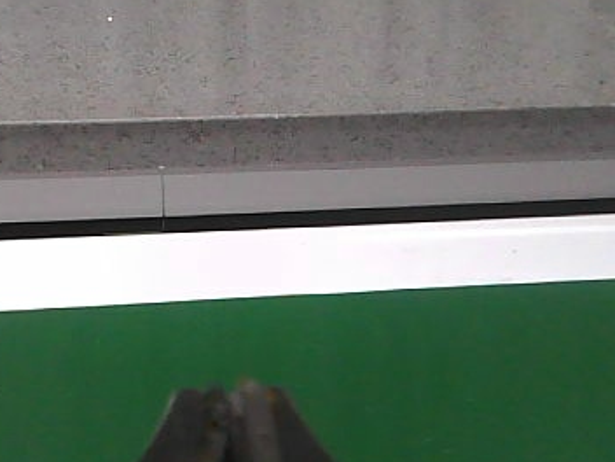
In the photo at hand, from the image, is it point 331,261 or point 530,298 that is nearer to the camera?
point 530,298

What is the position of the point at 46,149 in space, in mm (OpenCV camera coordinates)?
(-180, -56, 579)

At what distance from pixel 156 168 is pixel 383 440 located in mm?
291

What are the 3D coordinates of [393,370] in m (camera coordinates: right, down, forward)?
(0.042, 0.068, 0.425)

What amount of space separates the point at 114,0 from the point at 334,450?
1.719 ft

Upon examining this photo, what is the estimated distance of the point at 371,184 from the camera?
0.639 meters

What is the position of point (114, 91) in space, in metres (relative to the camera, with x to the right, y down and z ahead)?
(-0.139, -0.100, 0.609)

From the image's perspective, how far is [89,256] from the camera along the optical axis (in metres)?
0.602

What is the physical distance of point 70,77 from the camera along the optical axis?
625 mm

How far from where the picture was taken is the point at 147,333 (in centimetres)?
43.7

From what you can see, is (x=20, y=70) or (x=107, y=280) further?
(x=20, y=70)

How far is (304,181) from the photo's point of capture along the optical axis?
0.630m

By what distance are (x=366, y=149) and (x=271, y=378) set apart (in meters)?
0.245

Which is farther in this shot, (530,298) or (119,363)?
(530,298)

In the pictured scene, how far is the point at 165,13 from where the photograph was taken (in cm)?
74.4

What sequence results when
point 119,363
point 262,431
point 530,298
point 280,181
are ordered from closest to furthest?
point 262,431, point 119,363, point 530,298, point 280,181

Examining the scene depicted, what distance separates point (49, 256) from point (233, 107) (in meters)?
0.168

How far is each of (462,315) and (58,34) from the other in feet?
1.386

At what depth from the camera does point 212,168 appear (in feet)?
1.994

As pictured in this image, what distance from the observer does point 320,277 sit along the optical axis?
0.596 meters

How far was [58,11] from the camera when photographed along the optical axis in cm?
73.5

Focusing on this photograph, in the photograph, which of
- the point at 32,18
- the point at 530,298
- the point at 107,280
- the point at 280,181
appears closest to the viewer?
the point at 530,298

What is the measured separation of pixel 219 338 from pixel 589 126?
329 mm
